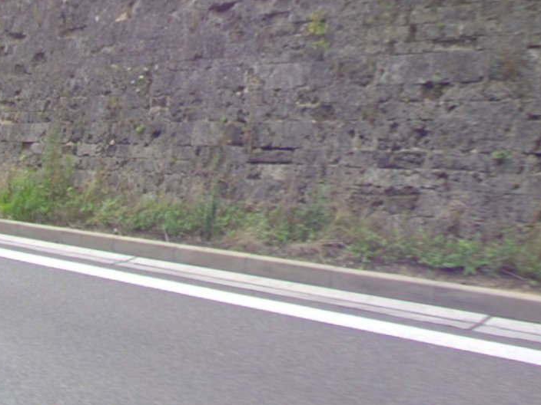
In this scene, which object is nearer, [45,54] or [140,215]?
[140,215]

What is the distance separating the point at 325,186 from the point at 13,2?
7.84 meters

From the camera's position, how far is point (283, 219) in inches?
330

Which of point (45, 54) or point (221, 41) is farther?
point (45, 54)

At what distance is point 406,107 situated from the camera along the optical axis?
785cm

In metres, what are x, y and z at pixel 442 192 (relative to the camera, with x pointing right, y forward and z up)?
(1.64, 7.49, 0.10)

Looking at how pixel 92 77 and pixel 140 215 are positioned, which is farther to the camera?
pixel 92 77

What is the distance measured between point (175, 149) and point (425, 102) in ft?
11.4

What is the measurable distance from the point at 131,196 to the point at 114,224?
55 centimetres

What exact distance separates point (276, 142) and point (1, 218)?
425 centimetres

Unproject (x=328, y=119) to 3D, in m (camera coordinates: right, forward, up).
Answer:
(0.63, 8.45, 0.89)

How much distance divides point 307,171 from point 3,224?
14.6ft

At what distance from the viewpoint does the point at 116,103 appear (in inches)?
422

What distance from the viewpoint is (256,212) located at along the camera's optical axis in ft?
28.9

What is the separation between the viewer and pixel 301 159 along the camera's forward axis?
8.52 metres

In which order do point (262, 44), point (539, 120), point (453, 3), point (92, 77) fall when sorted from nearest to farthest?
point (539, 120), point (453, 3), point (262, 44), point (92, 77)

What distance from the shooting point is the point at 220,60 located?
9.60 metres

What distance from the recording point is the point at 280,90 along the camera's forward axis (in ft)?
29.4

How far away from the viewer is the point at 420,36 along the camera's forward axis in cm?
790

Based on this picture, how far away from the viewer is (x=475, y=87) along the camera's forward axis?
24.3 feet

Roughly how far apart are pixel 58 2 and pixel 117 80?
234 cm

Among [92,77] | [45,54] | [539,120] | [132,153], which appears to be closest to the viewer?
[539,120]

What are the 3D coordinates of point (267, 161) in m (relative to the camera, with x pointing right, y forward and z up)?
(-0.04, 8.90, 0.47)
